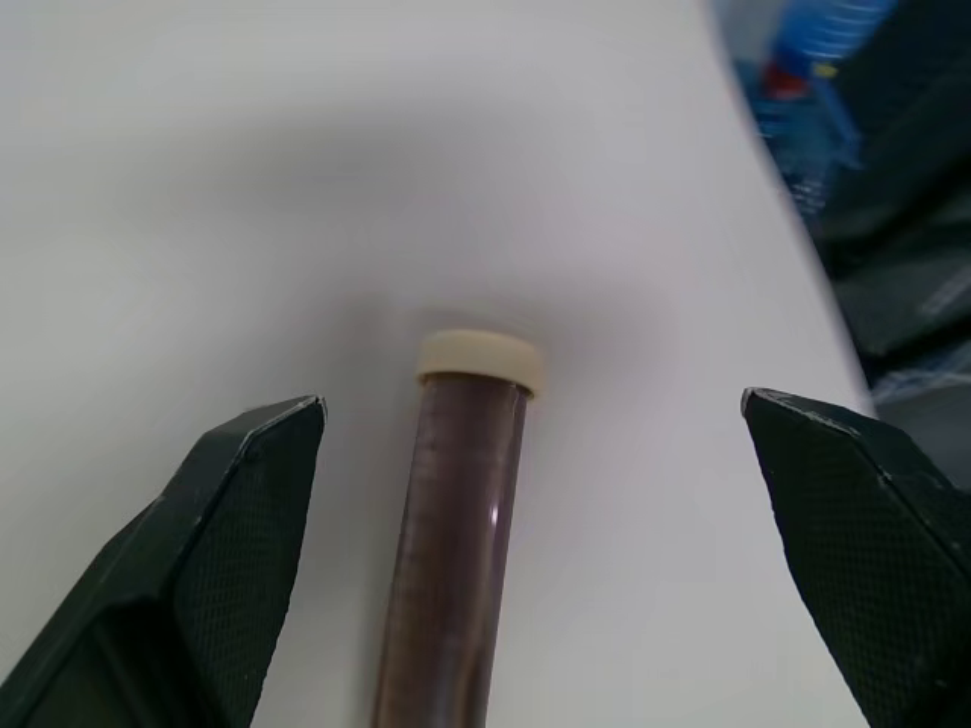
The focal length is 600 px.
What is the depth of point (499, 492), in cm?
14.6
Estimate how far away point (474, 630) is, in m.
0.139
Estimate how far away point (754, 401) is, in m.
0.099
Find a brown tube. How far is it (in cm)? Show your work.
Position in the image: (446, 587)
Edge pixels: (400, 547), (503, 562)
Size in pixels = √((503 − 400)² + (562 − 547)²) = 104 px
Real size ≈ 2.5 cm
Distance from the camera = focal length × real size / size in pixels = 600 × 2.5 / 104 = 14.4 cm
